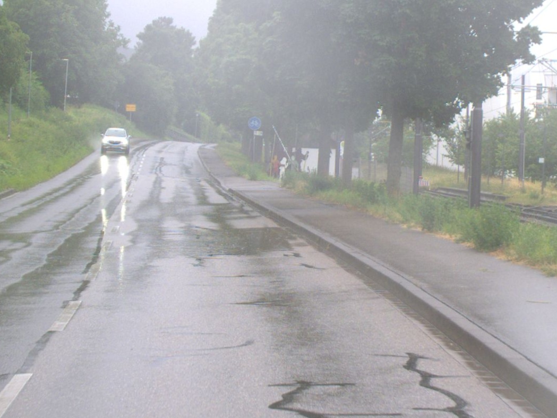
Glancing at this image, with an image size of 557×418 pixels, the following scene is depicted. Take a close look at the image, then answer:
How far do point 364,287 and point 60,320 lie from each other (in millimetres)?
5378

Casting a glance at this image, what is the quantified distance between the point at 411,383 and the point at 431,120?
3186 centimetres

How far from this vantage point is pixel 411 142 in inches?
1755

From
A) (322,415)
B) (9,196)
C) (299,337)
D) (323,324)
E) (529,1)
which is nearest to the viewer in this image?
(322,415)

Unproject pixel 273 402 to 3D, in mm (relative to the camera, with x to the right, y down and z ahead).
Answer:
(-32, 1179, 11157)

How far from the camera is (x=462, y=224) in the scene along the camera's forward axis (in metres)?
31.0

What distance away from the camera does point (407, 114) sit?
4587cm

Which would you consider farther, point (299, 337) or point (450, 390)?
point (299, 337)

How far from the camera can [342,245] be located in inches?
1117

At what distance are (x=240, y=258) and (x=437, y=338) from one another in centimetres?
1090

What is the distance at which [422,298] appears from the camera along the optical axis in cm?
1784

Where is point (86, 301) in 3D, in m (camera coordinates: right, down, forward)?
(-1.92, 0.92, 18.16)

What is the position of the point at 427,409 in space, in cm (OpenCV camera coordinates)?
(90, 120, 1100)

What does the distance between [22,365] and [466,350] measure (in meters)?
3.64

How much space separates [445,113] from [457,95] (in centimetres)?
58

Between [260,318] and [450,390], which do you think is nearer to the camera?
[450,390]

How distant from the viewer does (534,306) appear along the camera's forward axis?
53.7ft

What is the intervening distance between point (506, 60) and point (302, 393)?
32.0m

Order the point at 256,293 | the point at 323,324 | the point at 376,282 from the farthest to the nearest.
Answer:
the point at 376,282, the point at 256,293, the point at 323,324

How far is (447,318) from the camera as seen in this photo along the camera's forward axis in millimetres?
16376

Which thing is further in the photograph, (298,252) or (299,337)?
(298,252)

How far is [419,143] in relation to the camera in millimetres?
44594

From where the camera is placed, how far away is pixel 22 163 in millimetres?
62142
